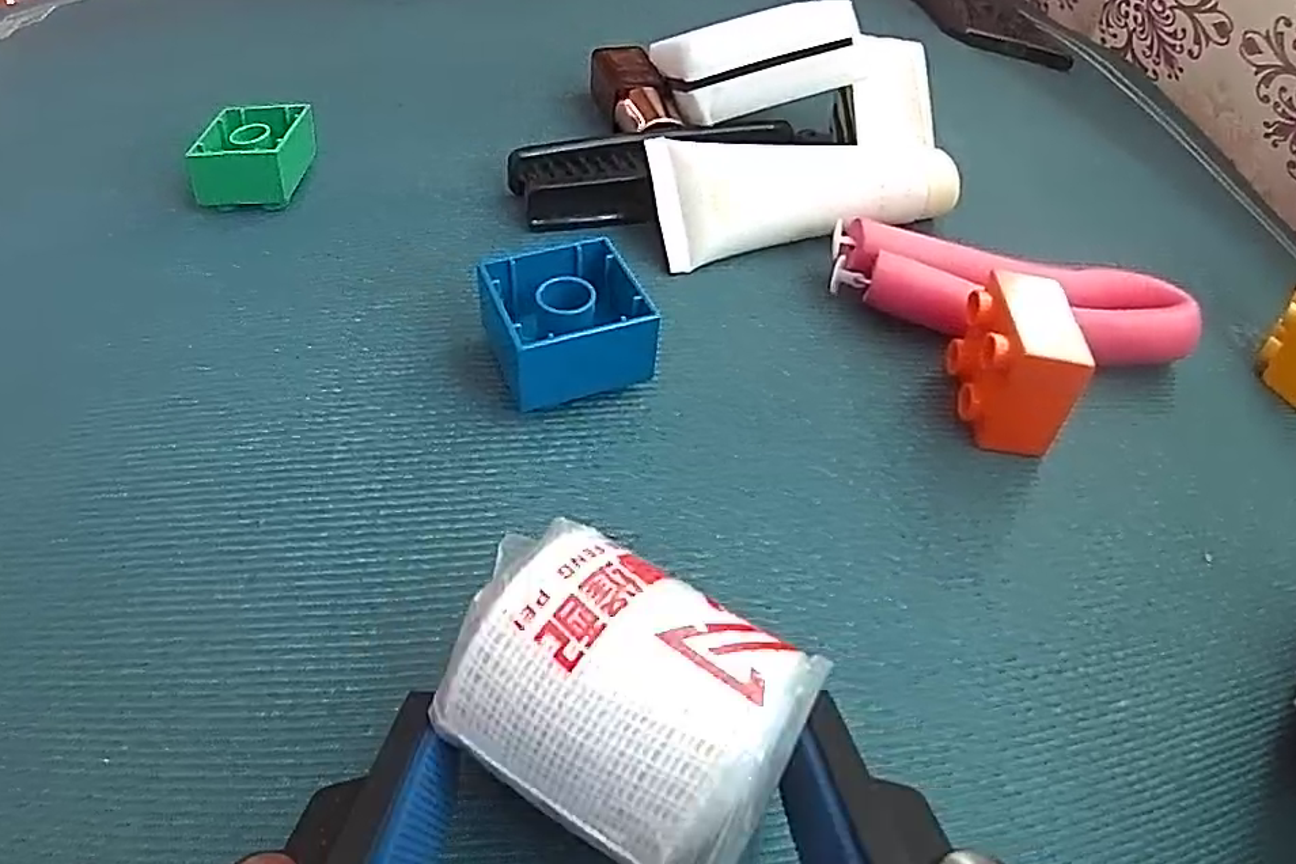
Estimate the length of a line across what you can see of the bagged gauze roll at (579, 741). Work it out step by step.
Real span ~ 4.4 cm
Edge pixels: (444, 671), (756, 833)
Apparent span = sqrt((756 - 444)**2 + (833 - 671)**2) = 352 px
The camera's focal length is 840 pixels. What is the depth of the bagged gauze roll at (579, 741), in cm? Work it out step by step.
Distance = focal length * real span / apparent span = 840 * 4.4 / 352 = 10.5 cm
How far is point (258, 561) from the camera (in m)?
0.155
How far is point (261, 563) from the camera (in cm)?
15.4
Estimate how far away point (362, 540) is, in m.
0.160
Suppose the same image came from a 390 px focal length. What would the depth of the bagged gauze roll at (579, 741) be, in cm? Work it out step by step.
Distance = focal length * real span / apparent span = 390 * 4.4 / 352 = 4.9 cm
